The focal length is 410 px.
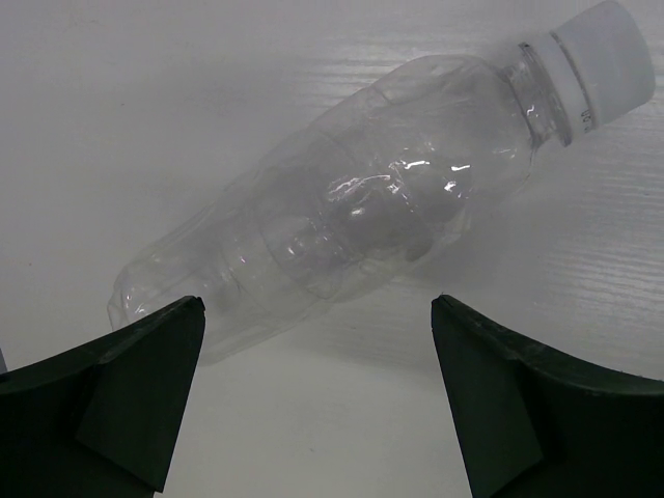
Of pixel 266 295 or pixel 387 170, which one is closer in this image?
pixel 387 170

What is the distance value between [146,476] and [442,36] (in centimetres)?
17.2

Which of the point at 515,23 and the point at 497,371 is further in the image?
the point at 515,23

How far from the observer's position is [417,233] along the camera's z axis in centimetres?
17.2

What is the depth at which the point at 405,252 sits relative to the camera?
0.18 m

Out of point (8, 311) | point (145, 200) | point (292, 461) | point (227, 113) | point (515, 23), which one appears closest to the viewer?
point (515, 23)

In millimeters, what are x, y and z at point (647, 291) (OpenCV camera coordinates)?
(123, 14, 157)

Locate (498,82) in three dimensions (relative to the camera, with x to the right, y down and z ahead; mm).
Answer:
(61, -64, 150)

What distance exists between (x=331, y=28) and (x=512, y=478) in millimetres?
164

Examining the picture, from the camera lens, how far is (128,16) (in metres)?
0.19

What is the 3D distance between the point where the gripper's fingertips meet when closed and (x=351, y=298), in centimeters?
5.2

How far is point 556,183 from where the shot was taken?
15.5cm

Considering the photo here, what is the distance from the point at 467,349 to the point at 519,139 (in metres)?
0.09

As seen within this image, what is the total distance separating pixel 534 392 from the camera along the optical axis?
75 millimetres

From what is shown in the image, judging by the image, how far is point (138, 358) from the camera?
9.9cm

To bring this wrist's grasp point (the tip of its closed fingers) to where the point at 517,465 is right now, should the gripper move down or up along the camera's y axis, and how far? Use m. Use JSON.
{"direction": "down", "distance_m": 0.027}

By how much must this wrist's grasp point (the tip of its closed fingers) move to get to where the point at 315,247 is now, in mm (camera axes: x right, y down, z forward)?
(-3, -20, 34)

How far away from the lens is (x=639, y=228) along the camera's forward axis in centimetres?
15.1

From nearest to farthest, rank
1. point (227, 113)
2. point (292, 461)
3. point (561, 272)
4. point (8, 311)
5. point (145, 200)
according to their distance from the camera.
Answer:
1. point (561, 272)
2. point (227, 113)
3. point (145, 200)
4. point (292, 461)
5. point (8, 311)

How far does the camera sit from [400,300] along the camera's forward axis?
0.631 ft

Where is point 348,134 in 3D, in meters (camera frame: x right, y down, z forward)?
(0.006, -0.051, 0.173)

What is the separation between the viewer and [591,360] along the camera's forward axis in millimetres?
173

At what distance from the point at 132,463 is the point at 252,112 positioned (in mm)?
146

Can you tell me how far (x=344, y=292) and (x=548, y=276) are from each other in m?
0.09

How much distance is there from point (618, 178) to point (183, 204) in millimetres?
197

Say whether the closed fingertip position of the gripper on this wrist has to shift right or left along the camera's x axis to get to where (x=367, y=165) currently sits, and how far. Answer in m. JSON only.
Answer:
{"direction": "right", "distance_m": 0.020}

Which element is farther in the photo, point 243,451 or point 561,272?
point 243,451
